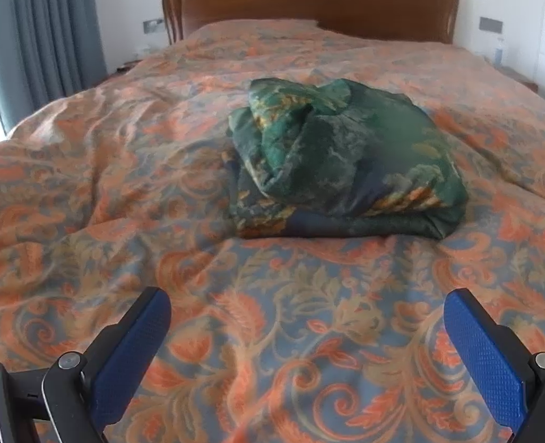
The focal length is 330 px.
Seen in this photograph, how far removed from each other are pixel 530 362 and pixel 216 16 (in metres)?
1.98

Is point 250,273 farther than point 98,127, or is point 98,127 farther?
point 98,127

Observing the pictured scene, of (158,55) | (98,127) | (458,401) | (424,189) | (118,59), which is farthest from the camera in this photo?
(118,59)

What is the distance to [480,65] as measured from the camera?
107.3 centimetres

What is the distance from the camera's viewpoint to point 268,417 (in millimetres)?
180

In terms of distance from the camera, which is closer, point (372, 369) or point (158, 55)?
point (372, 369)

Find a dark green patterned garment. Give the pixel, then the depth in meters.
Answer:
(346, 159), 0.266 meters

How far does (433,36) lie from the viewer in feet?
4.88

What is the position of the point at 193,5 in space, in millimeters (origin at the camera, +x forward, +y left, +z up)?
(1560, 492, 1234)

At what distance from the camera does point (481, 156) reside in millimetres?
425

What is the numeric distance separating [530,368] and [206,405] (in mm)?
192

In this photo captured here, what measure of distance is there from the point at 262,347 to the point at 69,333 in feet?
0.64

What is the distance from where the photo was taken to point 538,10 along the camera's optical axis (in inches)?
49.16

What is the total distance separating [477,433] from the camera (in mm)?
140

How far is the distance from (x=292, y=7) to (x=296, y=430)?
1.86m

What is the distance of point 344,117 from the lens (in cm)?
28.0

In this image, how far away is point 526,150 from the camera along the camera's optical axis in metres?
0.46

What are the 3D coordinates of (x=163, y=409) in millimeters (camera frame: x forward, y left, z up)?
(189, 77, -129)
